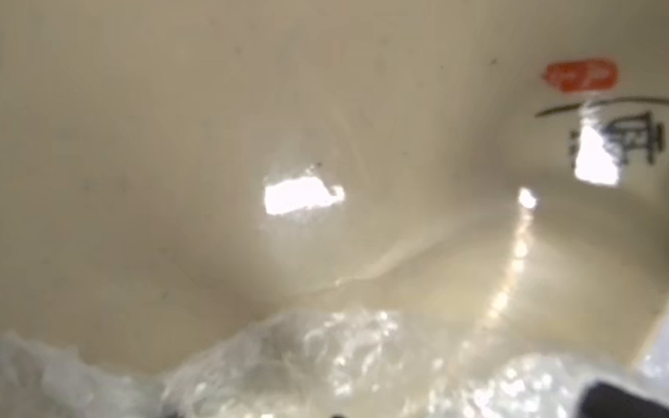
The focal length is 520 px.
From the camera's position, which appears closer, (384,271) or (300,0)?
(300,0)

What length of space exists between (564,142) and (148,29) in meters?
0.081

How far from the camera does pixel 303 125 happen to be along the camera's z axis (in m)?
0.087

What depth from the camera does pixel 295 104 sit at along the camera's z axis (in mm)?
85

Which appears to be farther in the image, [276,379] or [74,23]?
[276,379]

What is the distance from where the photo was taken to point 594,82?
0.104 meters

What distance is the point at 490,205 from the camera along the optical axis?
11.0 centimetres

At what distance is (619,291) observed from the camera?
129mm

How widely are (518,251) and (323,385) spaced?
48mm

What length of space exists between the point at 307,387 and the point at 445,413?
0.117ft

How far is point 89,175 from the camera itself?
0.258 ft

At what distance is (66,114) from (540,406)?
121mm

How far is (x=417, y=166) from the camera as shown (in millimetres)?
100

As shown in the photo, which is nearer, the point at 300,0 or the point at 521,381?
the point at 300,0

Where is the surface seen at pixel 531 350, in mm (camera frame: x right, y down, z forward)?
(43, 29, 128)

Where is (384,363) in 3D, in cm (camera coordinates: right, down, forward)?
(0.9, 2.9, 11.3)

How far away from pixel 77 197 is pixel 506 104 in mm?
78

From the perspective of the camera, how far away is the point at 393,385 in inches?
4.58

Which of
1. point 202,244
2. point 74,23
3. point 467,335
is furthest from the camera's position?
point 467,335

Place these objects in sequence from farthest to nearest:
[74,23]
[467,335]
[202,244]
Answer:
1. [467,335]
2. [202,244]
3. [74,23]

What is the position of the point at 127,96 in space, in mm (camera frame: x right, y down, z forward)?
(-32, -16, 75)

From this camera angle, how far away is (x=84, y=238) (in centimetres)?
8.3

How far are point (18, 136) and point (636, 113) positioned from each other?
0.114 m
